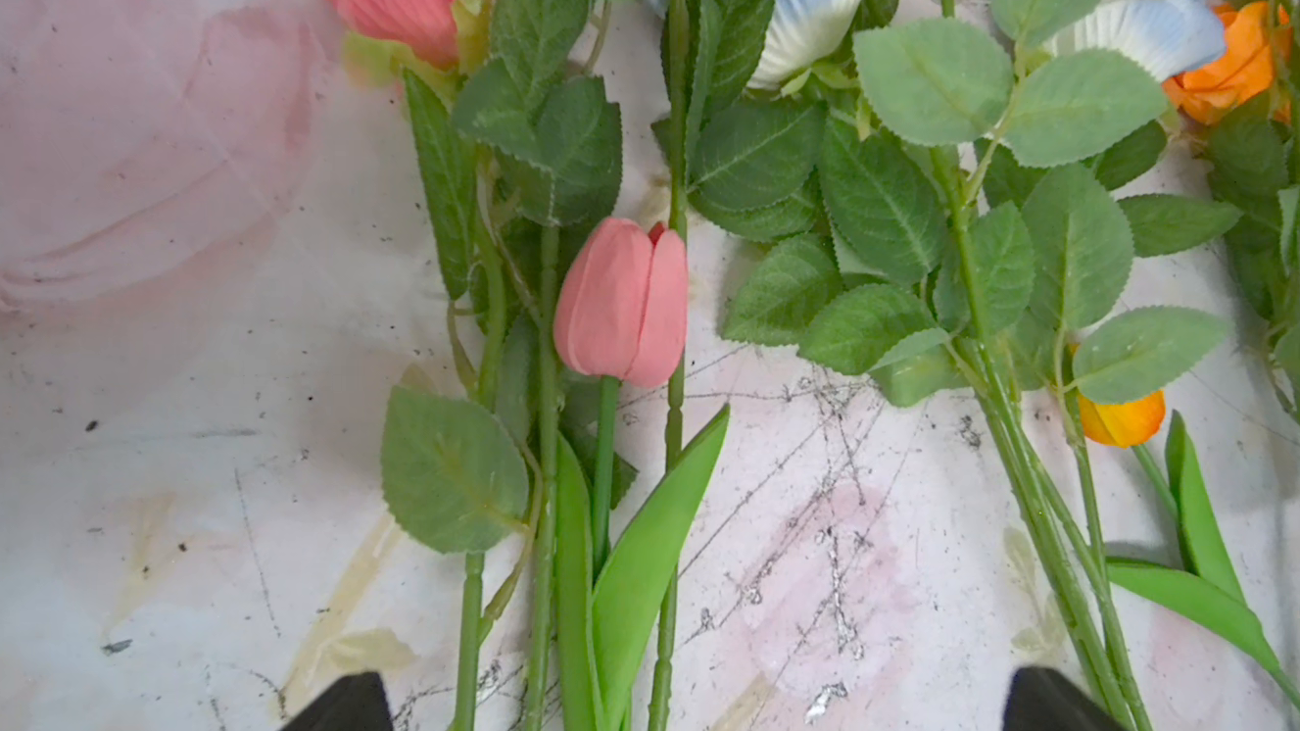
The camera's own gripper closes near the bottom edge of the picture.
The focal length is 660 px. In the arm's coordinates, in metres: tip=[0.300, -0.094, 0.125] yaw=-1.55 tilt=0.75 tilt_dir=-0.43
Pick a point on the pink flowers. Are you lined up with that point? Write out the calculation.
Pink flowers: at (624, 306)
Where the gripper would land if lowered straight down: (565, 598)
Gap right in the image ≈ 0.008 m
Gap up in the image ≈ 0.073 m
Image right, in the arm's axes = (cos(yaw), sin(yaw)) = (cos(-1.55), sin(-1.55)) = (0.021, -1.000)
Image up, in the arm's axes = (-sin(yaw), cos(yaw)) = (1.000, 0.021)
Move = gap right × image right + gap up × image up = 0.008 × (0.021, -1.000) + 0.073 × (1.000, 0.021) = (0.073, -0.006) m
New position = tip + move = (0.300, -0.094) + (0.073, -0.006) = (0.373, -0.100) m
Length of the move = √(0.073² + (-0.006)²) = 0.073 m
Lined up (within 0.02 m)? 0.073 ≥ 0.02, so no
